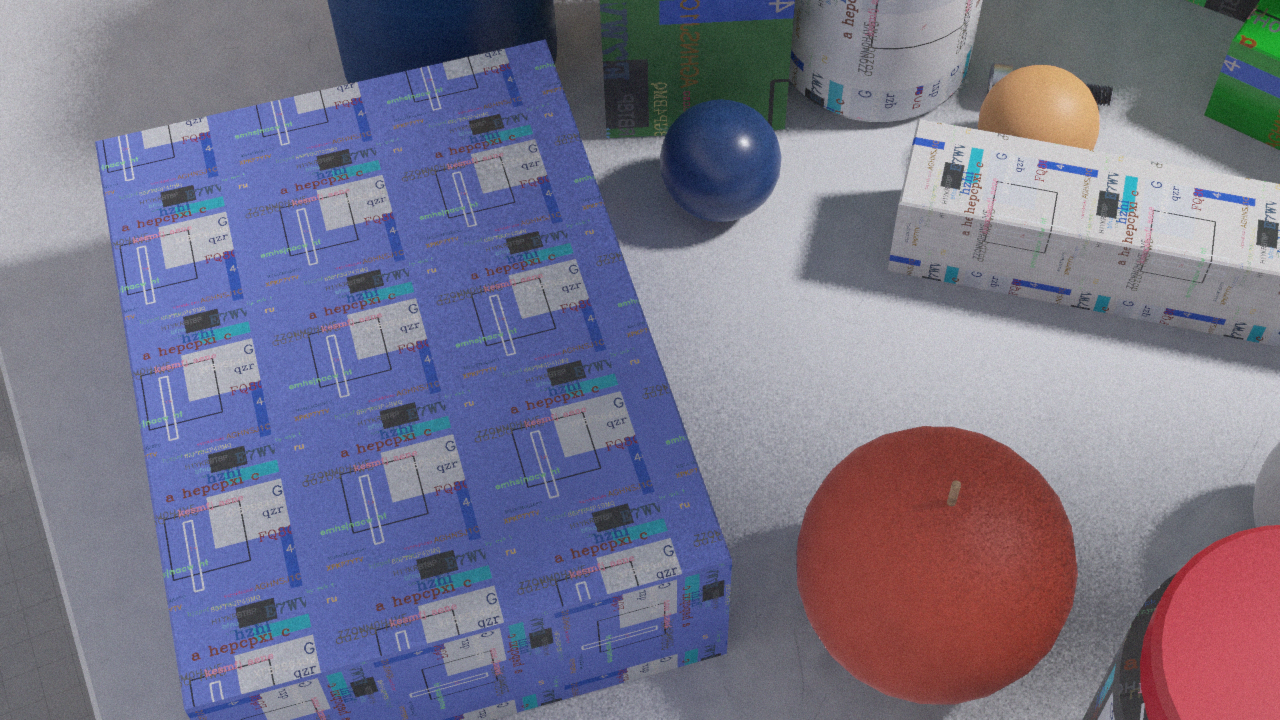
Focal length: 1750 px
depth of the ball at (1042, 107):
0.610 m
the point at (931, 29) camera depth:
0.619 m
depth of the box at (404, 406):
0.518 m
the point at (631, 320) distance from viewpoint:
0.534 m
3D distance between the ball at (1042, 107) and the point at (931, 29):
0.048 m
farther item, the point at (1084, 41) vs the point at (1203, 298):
The point at (1084, 41)
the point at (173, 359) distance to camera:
0.529 m
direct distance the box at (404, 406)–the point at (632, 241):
0.144 m
